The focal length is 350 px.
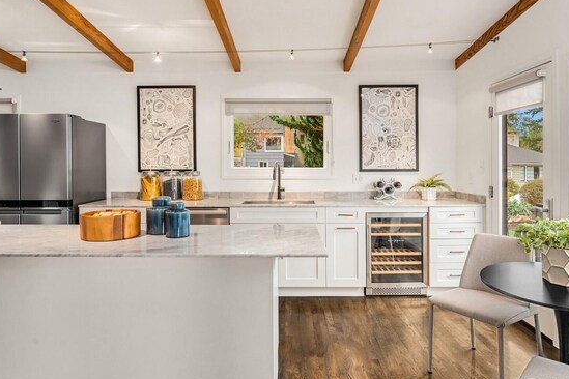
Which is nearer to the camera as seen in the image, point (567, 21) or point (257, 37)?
point (567, 21)

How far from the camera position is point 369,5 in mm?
2541

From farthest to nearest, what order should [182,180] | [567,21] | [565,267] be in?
[182,180] → [567,21] → [565,267]

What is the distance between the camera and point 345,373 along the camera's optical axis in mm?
2145

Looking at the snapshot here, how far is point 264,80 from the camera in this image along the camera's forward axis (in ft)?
12.9

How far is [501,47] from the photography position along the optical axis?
2968 millimetres

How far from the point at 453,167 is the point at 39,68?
15.7 feet

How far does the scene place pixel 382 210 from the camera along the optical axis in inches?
133

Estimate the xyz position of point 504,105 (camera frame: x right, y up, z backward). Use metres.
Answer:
(1.88, 0.72, -2.97)

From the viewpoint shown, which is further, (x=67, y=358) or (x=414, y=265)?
(x=414, y=265)

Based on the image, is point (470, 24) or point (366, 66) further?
point (366, 66)

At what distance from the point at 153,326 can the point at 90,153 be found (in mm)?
2656

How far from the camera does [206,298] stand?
5.22 feet

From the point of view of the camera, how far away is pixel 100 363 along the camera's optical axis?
162cm

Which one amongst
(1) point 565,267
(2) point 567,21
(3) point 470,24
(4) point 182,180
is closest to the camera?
(1) point 565,267

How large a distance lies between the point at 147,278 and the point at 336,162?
9.03 feet

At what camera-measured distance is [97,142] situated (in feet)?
12.4

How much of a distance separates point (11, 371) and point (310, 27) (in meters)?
3.10

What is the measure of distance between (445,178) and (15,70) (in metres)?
4.97

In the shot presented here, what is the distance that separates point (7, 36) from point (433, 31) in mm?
3999

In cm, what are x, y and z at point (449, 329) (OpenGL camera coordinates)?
(127, -108, -271)

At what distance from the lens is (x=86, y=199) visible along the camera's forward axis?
355cm

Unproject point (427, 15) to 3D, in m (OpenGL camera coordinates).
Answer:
(1.19, 1.46, -2.88)
